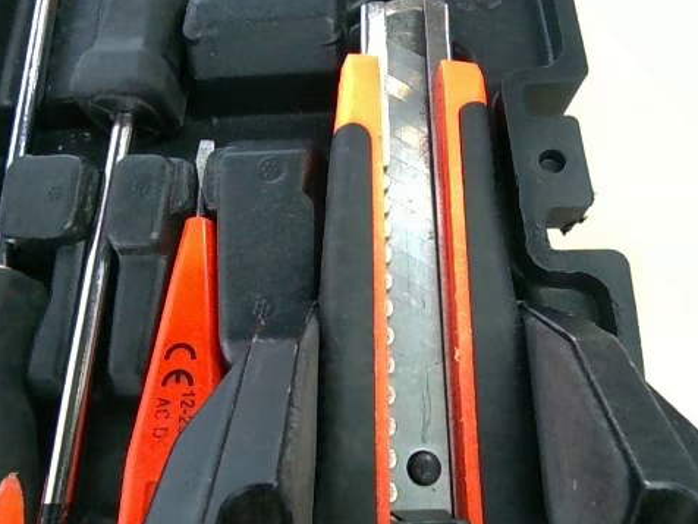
- the point at (x=112, y=388) camera distance: 113 millimeters
- the point at (x=76, y=215) / the point at (x=452, y=5) distance: 91 millimeters
- Euclidean distance the point at (x=411, y=413) to the point at (x=189, y=126): 91 millimeters
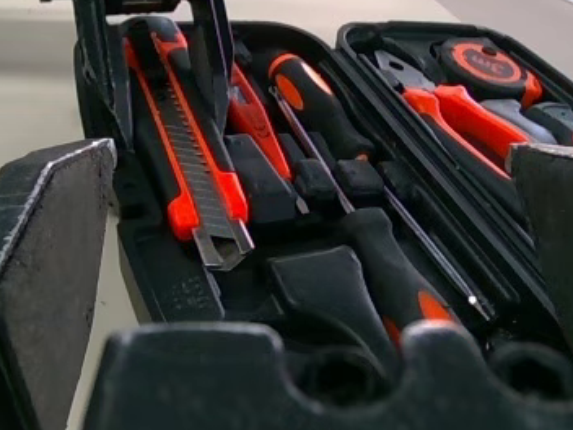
- the point at (x=391, y=272) camera distance: 230 millimeters
- the point at (x=316, y=101) / the point at (x=383, y=311) distance: 115 millimeters
- Euclidean distance the point at (x=560, y=250) to the point at (x=83, y=30): 203 millimeters
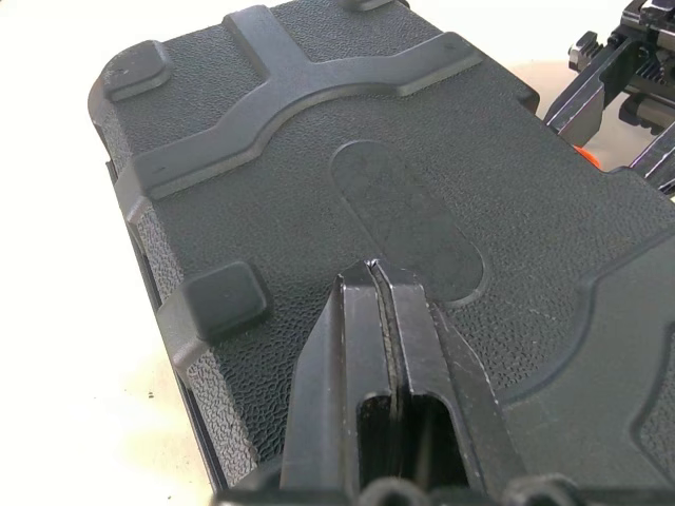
- the point at (x=509, y=255) camera distance: 115 millimeters
- the point at (x=631, y=447) / the point at (x=299, y=105) distance: 134 millimeters
- Euclidean distance the point at (x=159, y=224) to the point at (x=479, y=338): 97 millimeters
